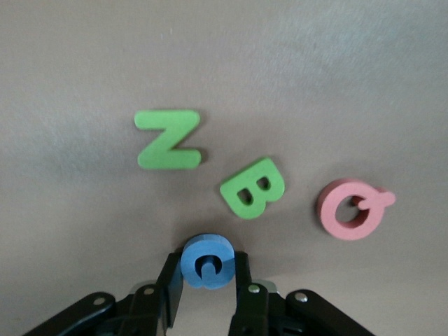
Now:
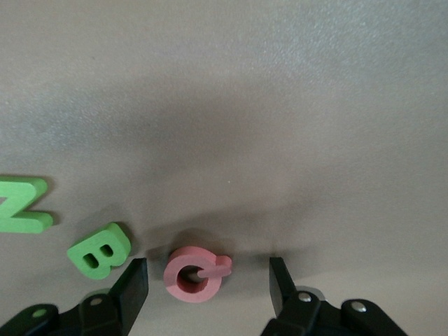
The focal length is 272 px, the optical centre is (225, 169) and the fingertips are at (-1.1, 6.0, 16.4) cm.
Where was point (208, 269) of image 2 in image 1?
[371, 198]
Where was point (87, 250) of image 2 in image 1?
[242, 184]
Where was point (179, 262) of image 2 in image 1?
[340, 192]
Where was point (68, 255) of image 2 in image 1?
[222, 191]
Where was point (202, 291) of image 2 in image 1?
[362, 225]
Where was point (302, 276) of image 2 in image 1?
out of view
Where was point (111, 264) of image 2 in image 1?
[267, 199]
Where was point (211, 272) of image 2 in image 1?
[374, 202]
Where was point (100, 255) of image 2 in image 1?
[256, 190]
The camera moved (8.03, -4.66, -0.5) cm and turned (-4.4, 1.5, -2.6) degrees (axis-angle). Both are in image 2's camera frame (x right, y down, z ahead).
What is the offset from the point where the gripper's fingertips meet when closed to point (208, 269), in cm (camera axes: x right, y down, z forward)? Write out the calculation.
Match in image 1: (371, 198)
Lens distortion: small
Without the rotation = (371, 198) rotated by (4.4, -1.5, 2.6) degrees = (360, 183)
Parallax in x = 360 - 208 = 152 px
Pixels from centre = 360 - 225 = 135 px
Depth = (focal length * move right - pixels from centre * move ahead) / parallax = (272 * 8.03 - 135 * (-0.5)) / 152 = (2184.16 - (-67.5)) / 152 = 2251.66 / 152 = 14.8 cm
Right of the camera = (x - centre x) * depth / focal length = (208 - 225) * 14.8 / 272 = -0.9 cm
Down from the camera = (y - centre y) * depth / focal length = (269 - 169) * 14.8 / 272 = 5.4 cm
From the fingertips = (right, down, depth) - fingertips = (-0.9, 5.4, 14.8) - (-1.1, 6.0, 16.4) = (0.2, -0.6, -1.6) cm
Between the fingers? yes
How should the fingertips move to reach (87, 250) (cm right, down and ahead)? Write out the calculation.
Match in image 1: (242, 184)
Lens distortion: small
Without the rotation = (242, 184) rotated by (4.4, -1.5, 2.6) degrees = (235, 164)
Parallax in x = 235 - 87 = 148 px
Pixels from centre = 235 - 225 = 10 px
Depth = (focal length * move right - pixels from centre * move ahead) / parallax = (272 * 8.03 - 10 * (-0.5)) / 148 = (2184.16 - (-5)) / 148 = 2189.16 / 148 = 14.8 cm
Right of the camera = (x - centre x) * depth / focal length = (87 - 225) * 14.8 / 272 = -7.5 cm
Down from the camera = (y - centre y) * depth / focal length = (250 - 169) * 14.8 / 272 = 4.4 cm
From the fingertips = (right, down, depth) - fingertips = (-7.5, 4.4, 14.8) - (-1.1, 6.0, 16.4) = (-6.4, -1.6, -1.6) cm
Between the fingers? no
